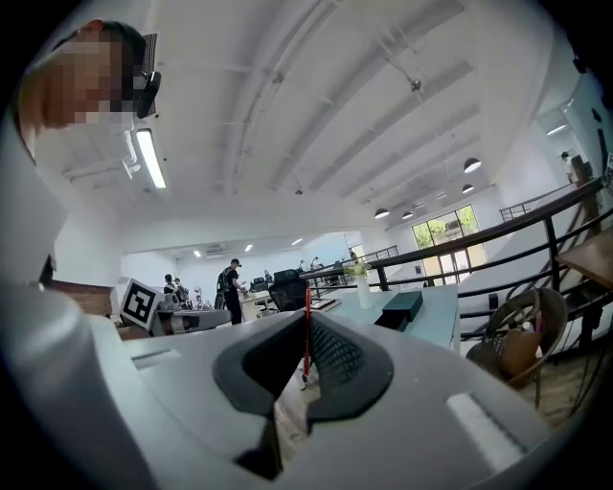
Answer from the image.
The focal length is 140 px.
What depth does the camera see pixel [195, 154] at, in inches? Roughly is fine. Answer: 83 in
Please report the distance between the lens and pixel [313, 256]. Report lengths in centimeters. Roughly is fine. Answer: 583 cm
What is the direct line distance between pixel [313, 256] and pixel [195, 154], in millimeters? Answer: 4983 mm
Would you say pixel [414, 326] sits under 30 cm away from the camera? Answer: no
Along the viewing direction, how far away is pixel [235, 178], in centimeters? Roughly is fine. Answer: 295 cm
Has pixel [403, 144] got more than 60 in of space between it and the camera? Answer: yes
